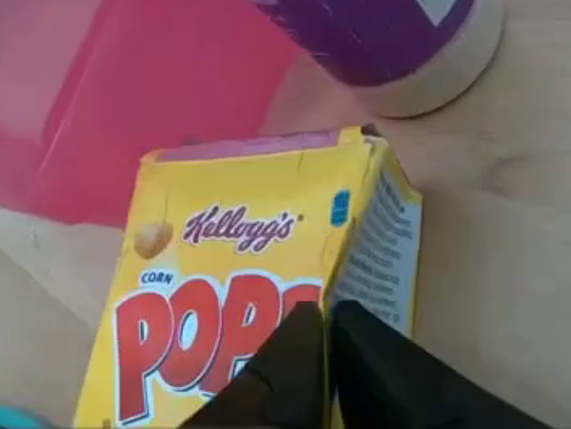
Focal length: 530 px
Question: What's the camera's distance to the spot at pixel (552, 288)?
Answer: 0.118 m.

Question: whats closer to the camera the spot at pixel (266, 295) or the spot at pixel (560, 18)
Answer: The spot at pixel (266, 295).

Question: So how far is the spot at pixel (560, 18) from the spot at pixel (266, 295)?
Answer: 0.102 m.

Question: The spot at pixel (267, 59) vs the spot at pixel (170, 209): is the first one farther from the camera? Write 1 for yes and 0 for no.
Answer: 1

Question: Would the spot at pixel (248, 84) be more than 0.35 m from the camera in this shot? Write 1 for yes and 0 for no.
Answer: 0

Question: Find the depth of the spot at pixel (133, 258).
Answer: 0.138 m.

Question: Not the pixel distance, the real one: how far is the spot at pixel (133, 258) from the spot at pixel (552, 288)?
Answer: 0.103 m.

